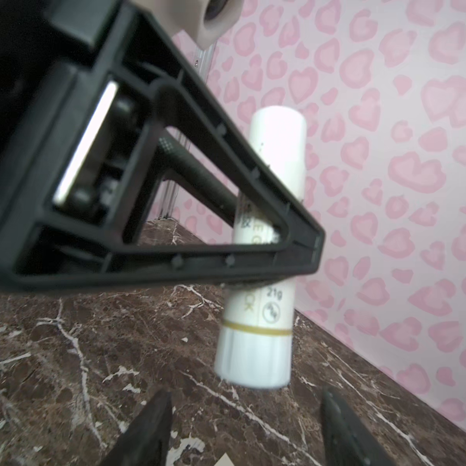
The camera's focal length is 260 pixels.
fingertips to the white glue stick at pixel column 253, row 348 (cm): 2.4
